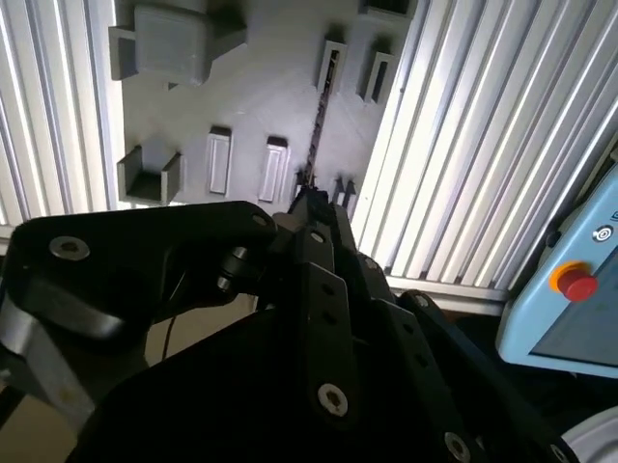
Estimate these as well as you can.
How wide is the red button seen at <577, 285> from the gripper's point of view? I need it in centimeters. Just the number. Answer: 2.7
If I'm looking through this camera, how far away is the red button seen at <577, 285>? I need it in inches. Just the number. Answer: 13.3
